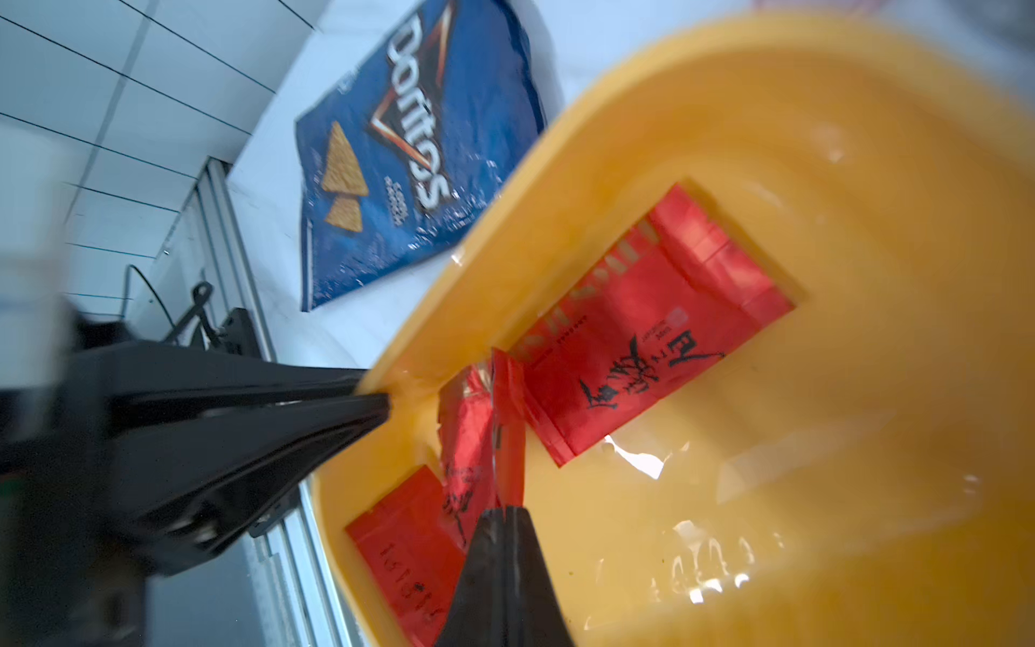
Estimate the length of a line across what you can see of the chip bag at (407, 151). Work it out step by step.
Actual size ~ 24.0 cm
Edges: (301, 253), (527, 39)
Apparent size = sqrt((527 - 301)**2 + (253 - 39)**2) = 311 px
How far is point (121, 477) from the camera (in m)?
0.09
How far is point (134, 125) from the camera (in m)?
0.38
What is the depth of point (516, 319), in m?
0.16
